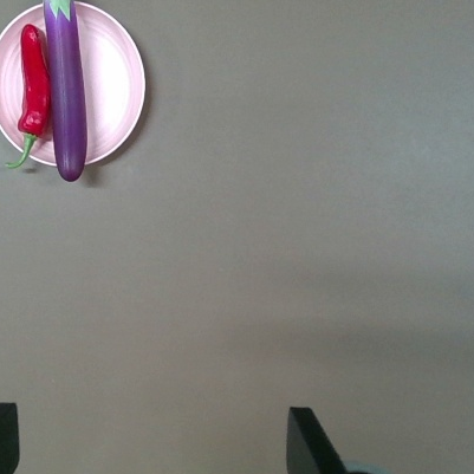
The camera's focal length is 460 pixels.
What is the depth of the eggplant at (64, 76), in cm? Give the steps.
True span: about 3.8 cm
Edges: (49, 77), (82, 75)
Span in pixels = sqrt((82 - 49)^2 + (77 - 75)^2) = 33 px
Depth = focal length * true span / span in pixels = 460 * 3.8 / 33 = 53.0 cm
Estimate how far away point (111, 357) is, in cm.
63.5
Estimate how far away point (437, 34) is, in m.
0.560
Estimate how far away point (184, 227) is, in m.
0.606
